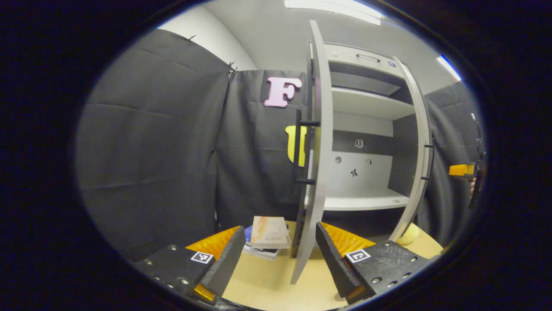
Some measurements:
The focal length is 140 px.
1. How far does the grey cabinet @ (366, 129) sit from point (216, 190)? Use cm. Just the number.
108.9
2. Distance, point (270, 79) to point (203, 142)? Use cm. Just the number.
80.4
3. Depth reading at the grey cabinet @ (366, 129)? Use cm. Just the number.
62.9
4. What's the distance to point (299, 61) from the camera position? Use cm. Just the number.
207.1
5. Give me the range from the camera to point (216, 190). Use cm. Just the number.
93.3
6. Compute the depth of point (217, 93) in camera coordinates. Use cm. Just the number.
89.1
